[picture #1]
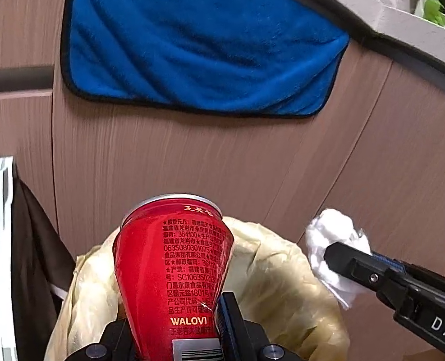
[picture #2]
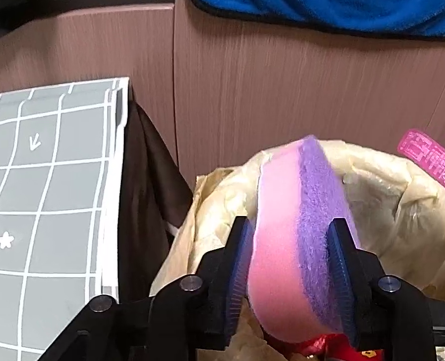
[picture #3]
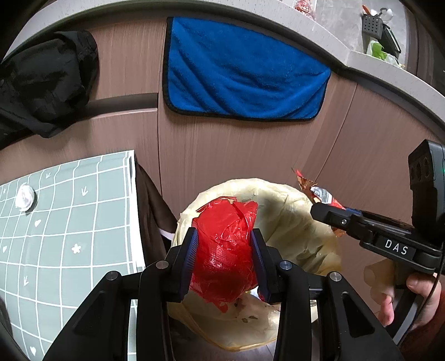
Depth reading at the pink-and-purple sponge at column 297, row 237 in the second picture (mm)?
113
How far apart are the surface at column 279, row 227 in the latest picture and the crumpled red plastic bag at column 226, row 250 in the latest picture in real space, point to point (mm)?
220
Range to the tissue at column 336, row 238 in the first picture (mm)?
175
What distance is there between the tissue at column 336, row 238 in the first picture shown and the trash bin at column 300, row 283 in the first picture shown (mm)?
100
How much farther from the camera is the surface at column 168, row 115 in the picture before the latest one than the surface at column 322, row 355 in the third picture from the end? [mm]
136
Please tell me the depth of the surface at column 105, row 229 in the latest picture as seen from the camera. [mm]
172
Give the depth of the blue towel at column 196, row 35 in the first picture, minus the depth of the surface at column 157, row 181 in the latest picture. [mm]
-79
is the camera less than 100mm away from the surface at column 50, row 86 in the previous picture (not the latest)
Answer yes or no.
No
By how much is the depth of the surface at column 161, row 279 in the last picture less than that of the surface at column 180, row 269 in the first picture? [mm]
25
